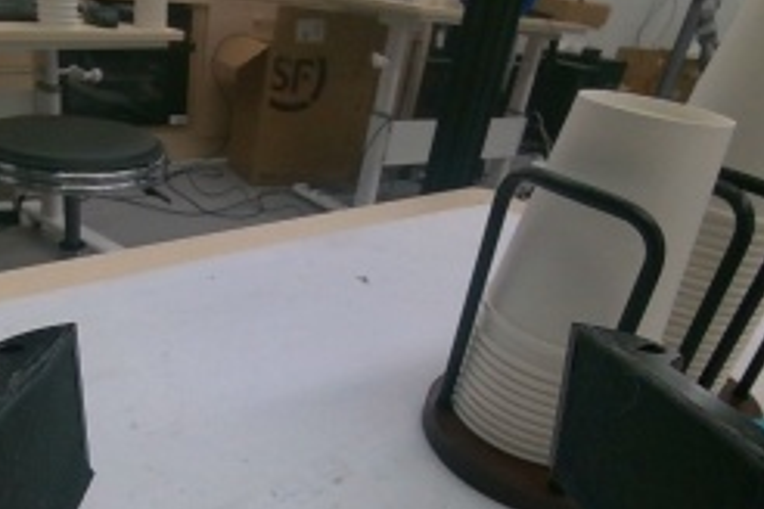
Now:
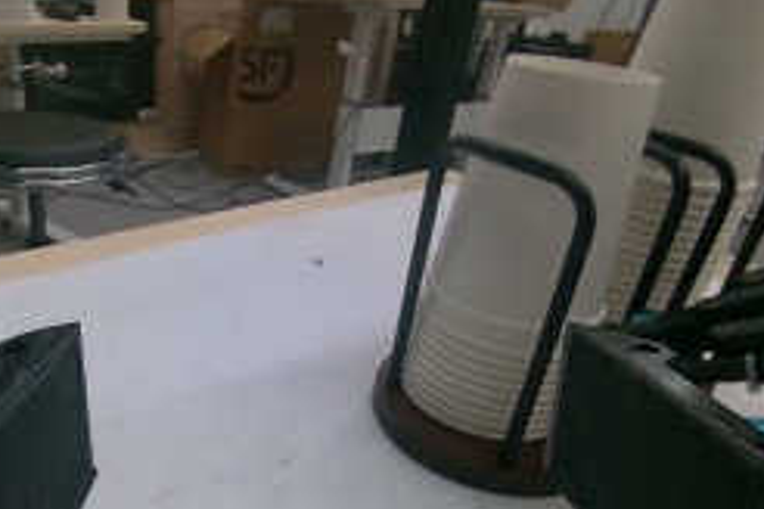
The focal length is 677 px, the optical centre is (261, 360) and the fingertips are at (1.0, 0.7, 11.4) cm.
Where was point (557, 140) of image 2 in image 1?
[627, 177]
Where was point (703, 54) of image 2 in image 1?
out of view
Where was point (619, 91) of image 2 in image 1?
[693, 132]
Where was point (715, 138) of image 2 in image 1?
out of view
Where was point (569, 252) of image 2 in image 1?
[636, 287]
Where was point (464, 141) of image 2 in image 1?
[531, 173]
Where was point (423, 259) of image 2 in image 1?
[482, 284]
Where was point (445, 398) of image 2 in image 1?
[499, 424]
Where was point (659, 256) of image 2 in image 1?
[720, 290]
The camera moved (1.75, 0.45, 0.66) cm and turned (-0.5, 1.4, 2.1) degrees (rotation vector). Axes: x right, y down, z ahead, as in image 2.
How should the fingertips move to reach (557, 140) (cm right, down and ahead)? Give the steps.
Same point in image 1: (627, 177)
Lens distortion: small
With the camera's turn undone = (627, 177) rotated by (0.5, -1.4, -2.1) degrees = (600, 160)
Disparity in x = 600 - 557 = 43 px
Pixels from centre = 600 - 261 = 339 px
Depth = (focal length * move right - pixels from centre * move ahead) / disparity = (677 * 1.75 - 339 * 0.66) / 43 = (1184.75 - 223.74) / 43 = 961.01 / 43 = 22.3 cm
Right of the camera = (x - centre x) * depth / focal length = (557 - 261) * 22.3 / 677 = 9.8 cm
Down from the camera = (y - centre y) * depth / focal length = (140 - 360) * 22.3 / 677 = -7.2 cm
Offset = (right, down, depth) - fingertips = (9.8, -7.2, 22.3) - (1.0, 0.7, 11.4) = (8.8, -7.9, 10.9) cm
Would the fingertips close on that exact spot? no
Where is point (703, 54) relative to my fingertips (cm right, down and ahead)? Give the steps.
Same point in image 1: out of view, so can't triangulate
Depth by eye: about 27.1 cm
Right of the camera: about 17.9 cm
Down from the camera: about -12.4 cm
Offset = (right, down, depth) - fingertips = (17.9, -12.4, 27.1) - (1.0, 0.7, 11.4) = (16.9, -13.1, 15.7) cm
Would the fingertips close on that exact spot? no
